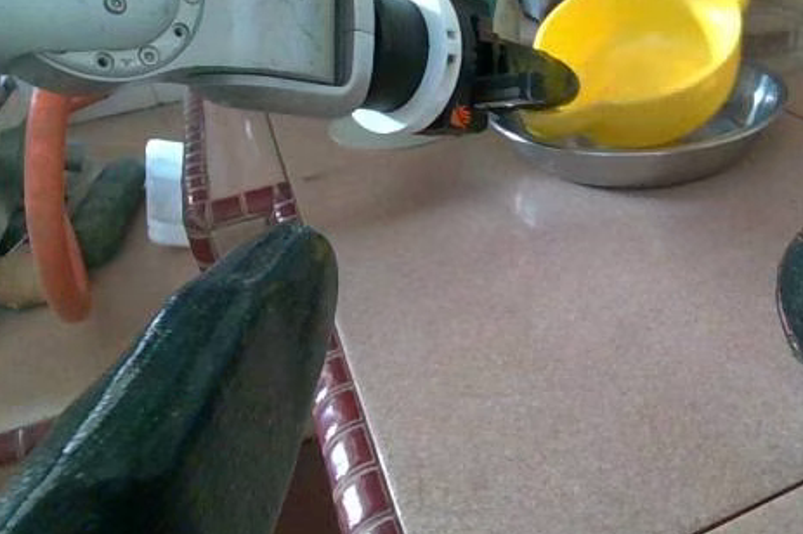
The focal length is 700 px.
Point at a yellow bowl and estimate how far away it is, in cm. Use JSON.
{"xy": [649, 39], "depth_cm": 38.4}
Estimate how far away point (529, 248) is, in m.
0.315
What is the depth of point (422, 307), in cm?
28.8
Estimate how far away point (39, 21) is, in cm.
18.7
